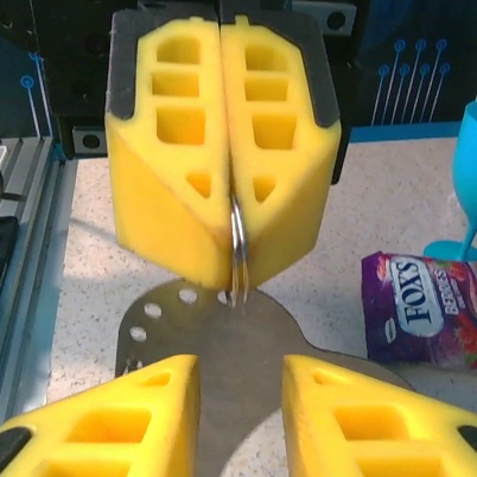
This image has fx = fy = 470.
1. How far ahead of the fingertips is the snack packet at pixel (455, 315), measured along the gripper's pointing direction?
240 millimetres
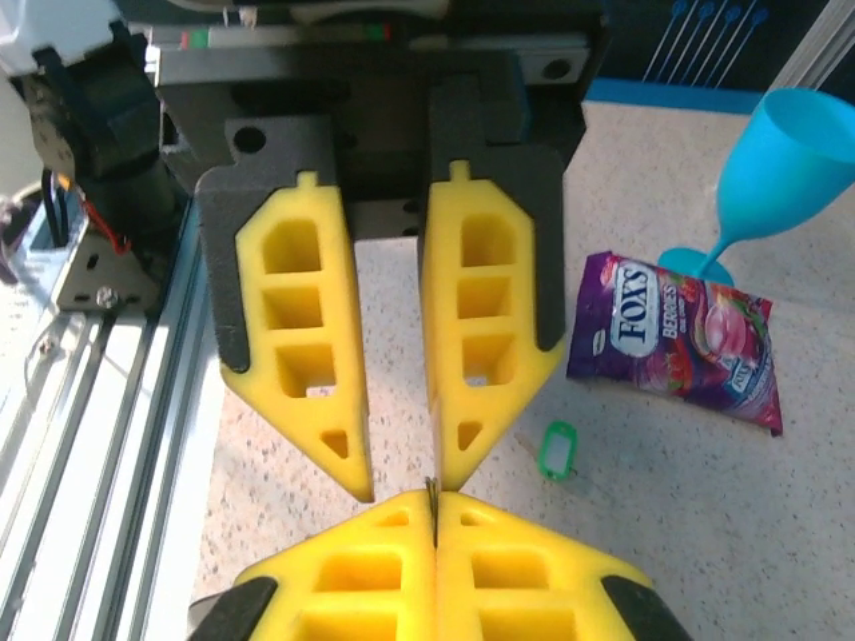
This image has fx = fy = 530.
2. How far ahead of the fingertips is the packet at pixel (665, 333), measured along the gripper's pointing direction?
292 millimetres
